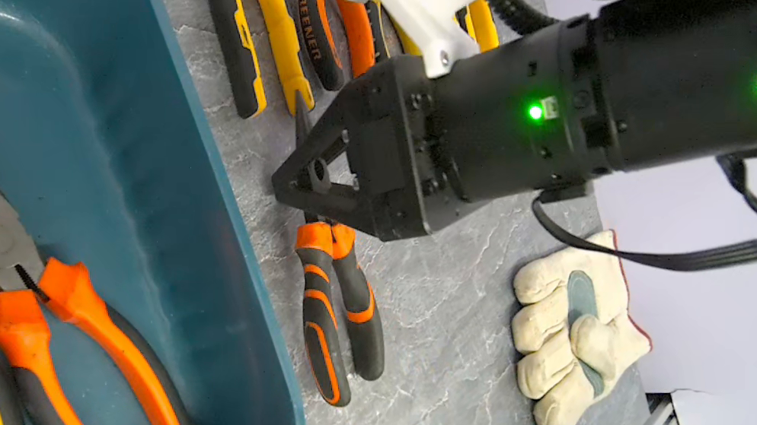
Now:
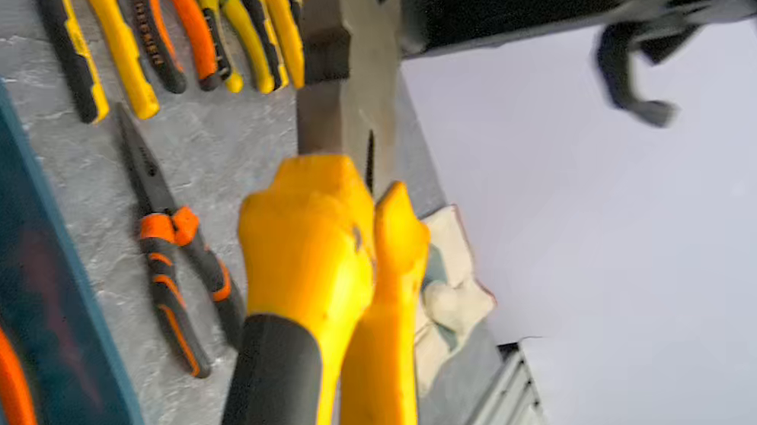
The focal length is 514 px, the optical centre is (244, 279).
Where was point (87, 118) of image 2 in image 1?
[244, 112]
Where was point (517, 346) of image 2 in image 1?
[668, 397]
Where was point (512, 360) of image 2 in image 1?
[661, 413]
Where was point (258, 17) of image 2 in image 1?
hidden
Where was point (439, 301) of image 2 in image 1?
[588, 338]
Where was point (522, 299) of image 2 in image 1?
[678, 345]
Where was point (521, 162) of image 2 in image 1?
[703, 189]
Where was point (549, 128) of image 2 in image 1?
hidden
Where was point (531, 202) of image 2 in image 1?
[711, 236]
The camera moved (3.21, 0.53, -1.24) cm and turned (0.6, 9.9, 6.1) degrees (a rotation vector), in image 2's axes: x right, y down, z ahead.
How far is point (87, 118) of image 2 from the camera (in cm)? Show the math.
Match in image 1: (244, 112)
Lens distortion: small, but non-square pixels can throw off triangulation
Depth by eye ~ 29.6 cm
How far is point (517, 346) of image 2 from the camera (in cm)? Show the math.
Match in image 1: (668, 397)
Lens distortion: small
Corrected for the turn = (668, 397) rotated by (-0.6, -9.9, -6.1) degrees = (546, 353)
Disparity in x = 546 - 517 = 29 px
Pixels from centre = 546 - 244 = 302 px
Depth = (focal length * move right - pixels from centre * move ahead) / disparity = (514 * 3.21 - 302 * (-1.24)) / 29 = (1649.94 - (-374.48)) / 29 = 2024.42 / 29 = 69.8 cm
